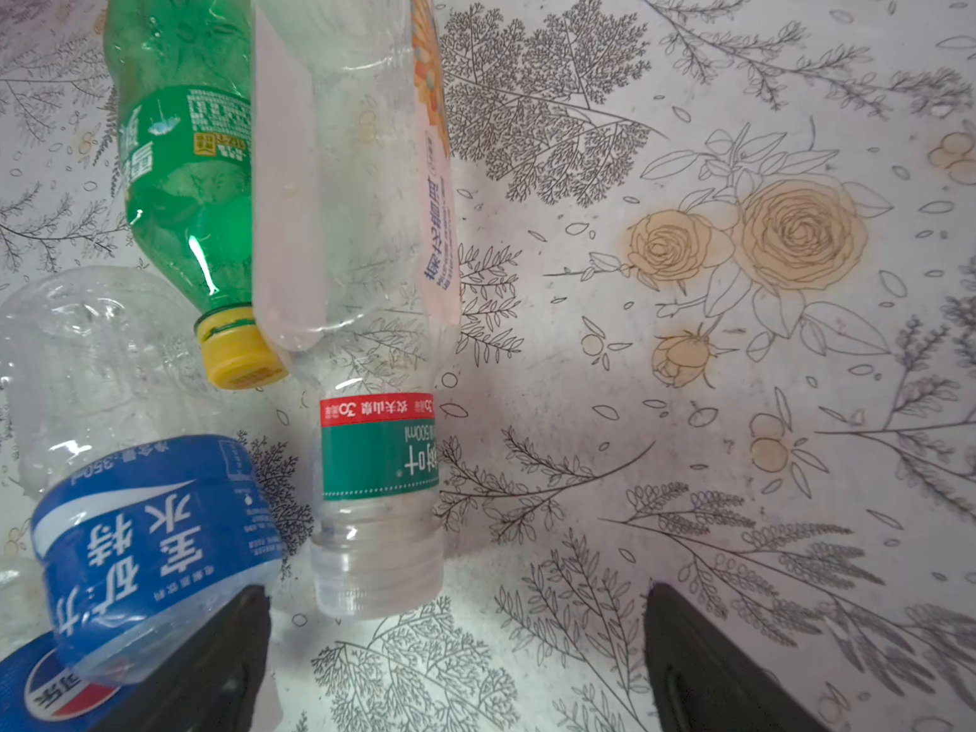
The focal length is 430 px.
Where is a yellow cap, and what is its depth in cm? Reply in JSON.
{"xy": [243, 364], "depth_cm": 14.6}
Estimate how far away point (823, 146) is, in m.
0.149
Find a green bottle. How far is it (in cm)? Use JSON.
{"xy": [175, 45], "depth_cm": 15.9}
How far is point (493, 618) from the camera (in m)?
0.147
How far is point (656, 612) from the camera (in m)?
0.089
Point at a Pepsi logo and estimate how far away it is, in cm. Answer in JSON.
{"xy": [62, 698], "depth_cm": 13.4}
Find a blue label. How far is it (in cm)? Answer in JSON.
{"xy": [158, 522], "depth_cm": 12.3}
